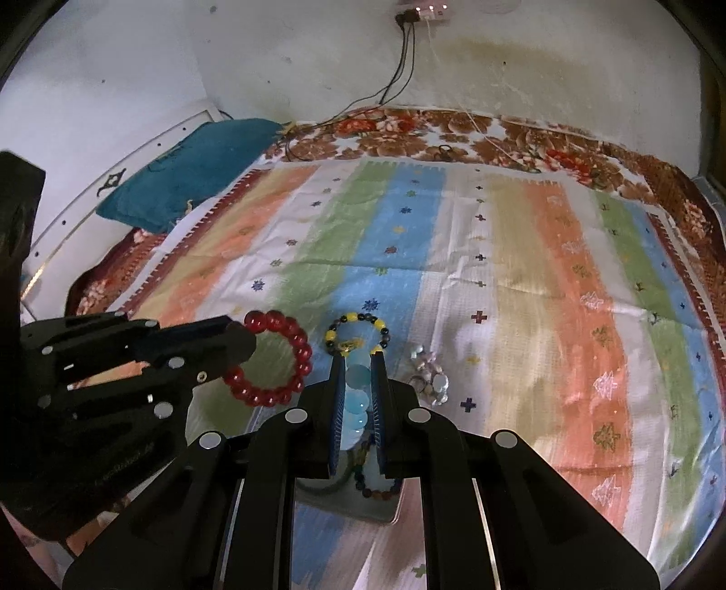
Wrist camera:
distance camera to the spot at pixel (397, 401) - 89 mm
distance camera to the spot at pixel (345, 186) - 605 mm
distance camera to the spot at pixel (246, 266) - 466 mm
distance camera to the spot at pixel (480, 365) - 289 mm
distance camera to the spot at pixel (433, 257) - 413 mm
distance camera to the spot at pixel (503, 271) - 371 mm
